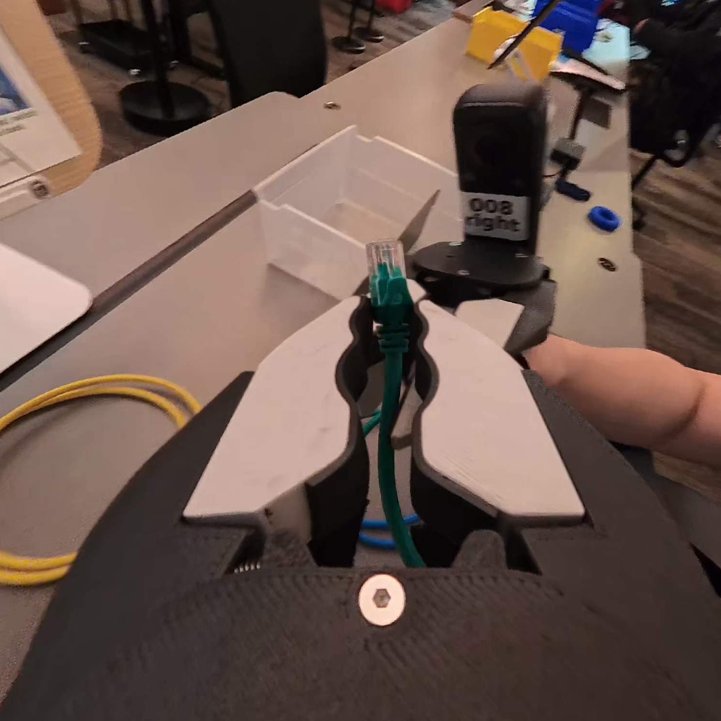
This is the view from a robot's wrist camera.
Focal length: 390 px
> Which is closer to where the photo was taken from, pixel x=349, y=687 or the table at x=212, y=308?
pixel x=349, y=687
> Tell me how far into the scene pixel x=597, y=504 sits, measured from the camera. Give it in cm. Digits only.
6.4
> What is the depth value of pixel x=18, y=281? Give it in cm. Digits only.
39.5
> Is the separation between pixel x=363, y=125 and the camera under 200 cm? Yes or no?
yes
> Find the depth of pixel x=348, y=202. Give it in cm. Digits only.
57.0
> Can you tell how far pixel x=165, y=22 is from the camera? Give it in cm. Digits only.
203.8
